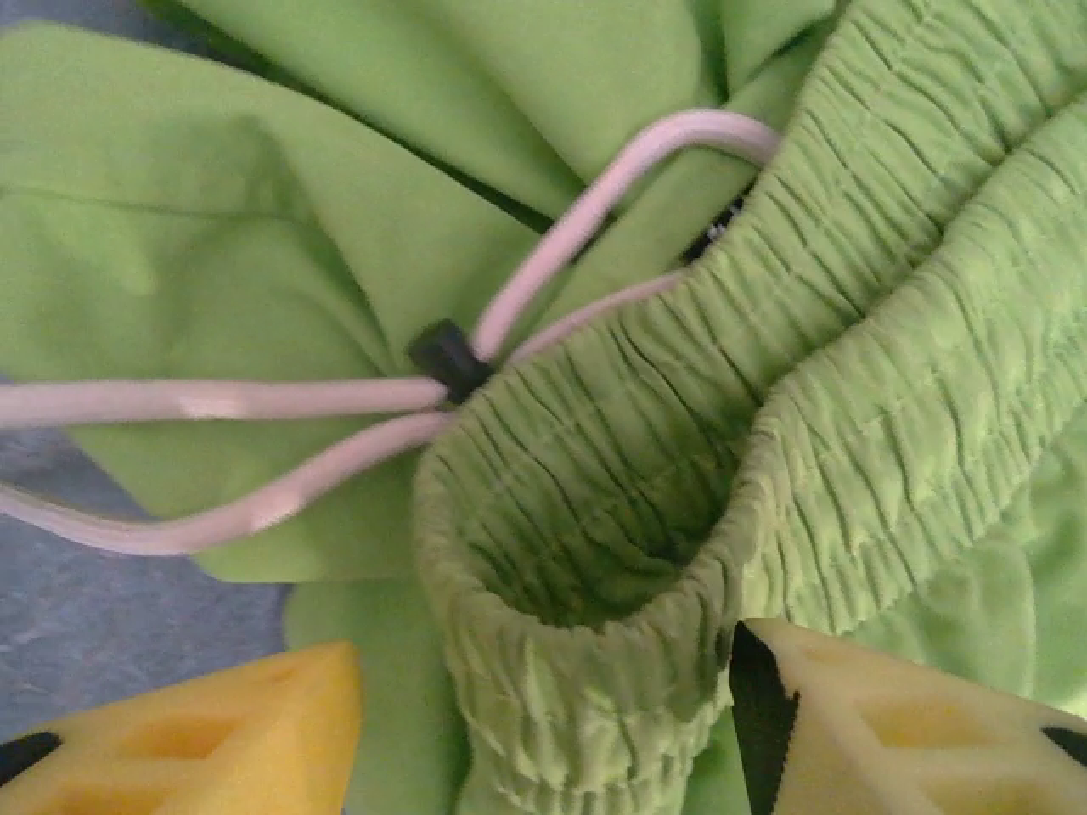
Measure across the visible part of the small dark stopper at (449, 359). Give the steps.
Real span: about 1.0 cm
Endpoints: (430, 378), (468, 342)
Span in the image = sqrt((468 - 430)^2 + (378 - 342)^2) = 52 px
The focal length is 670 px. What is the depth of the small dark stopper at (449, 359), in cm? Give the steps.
Depth = focal length * real span / span in the image = 670 * 1.0 / 52 = 12.9 cm
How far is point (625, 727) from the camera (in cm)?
9.5
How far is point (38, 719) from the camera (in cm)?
13.5
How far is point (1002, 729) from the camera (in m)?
0.06
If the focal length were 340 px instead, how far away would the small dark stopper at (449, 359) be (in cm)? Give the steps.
Depth = focal length * real span / span in the image = 340 * 1.0 / 52 = 6.5 cm
